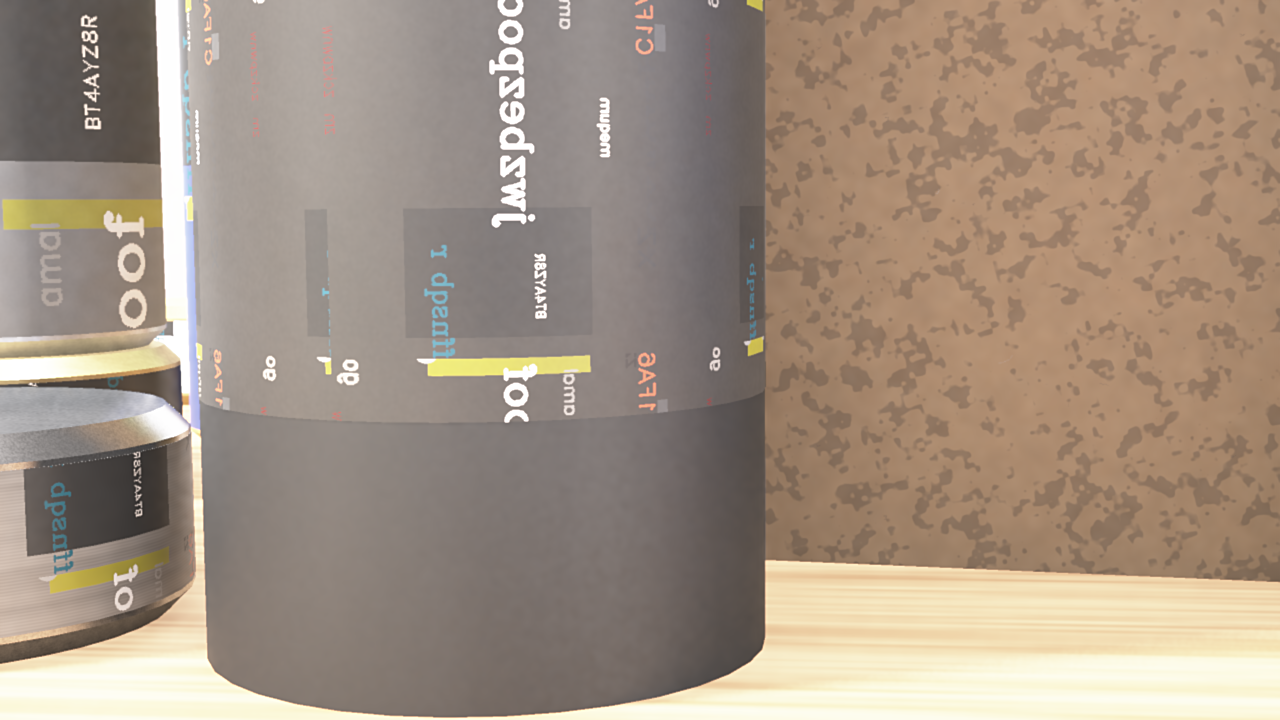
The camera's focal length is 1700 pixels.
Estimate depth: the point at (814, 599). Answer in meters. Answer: 0.296
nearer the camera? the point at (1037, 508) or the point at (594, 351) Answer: point at (594, 351)
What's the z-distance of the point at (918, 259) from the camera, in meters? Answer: 0.317
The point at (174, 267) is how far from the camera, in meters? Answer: 3.310
